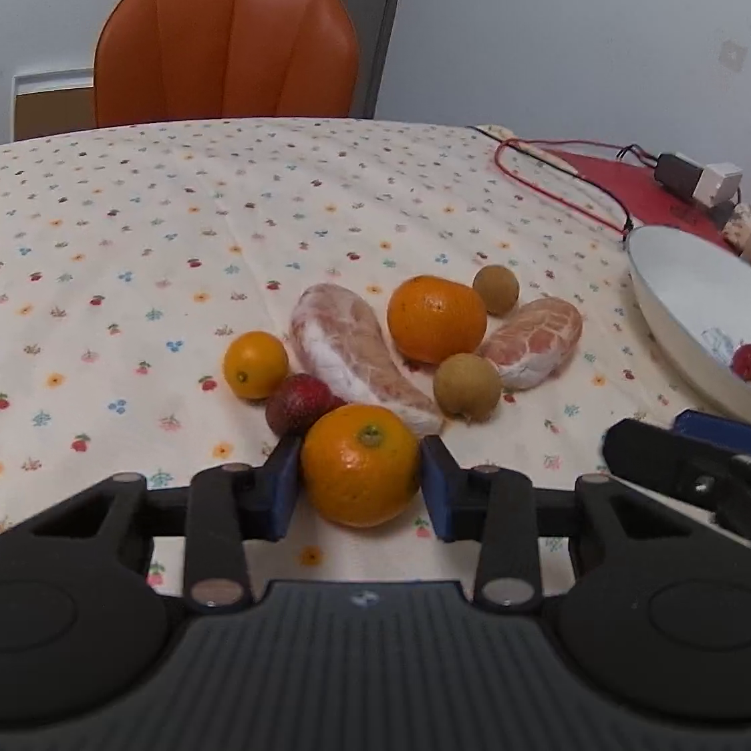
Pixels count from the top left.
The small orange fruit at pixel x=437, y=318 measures forty-four millimetres across.
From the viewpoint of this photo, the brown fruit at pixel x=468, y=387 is one hundred ninety-three millimetres away.
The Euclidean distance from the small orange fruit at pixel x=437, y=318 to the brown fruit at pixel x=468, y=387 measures thirty-two millimetres.
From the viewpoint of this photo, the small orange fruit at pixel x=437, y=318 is two hundred six millimetres away.
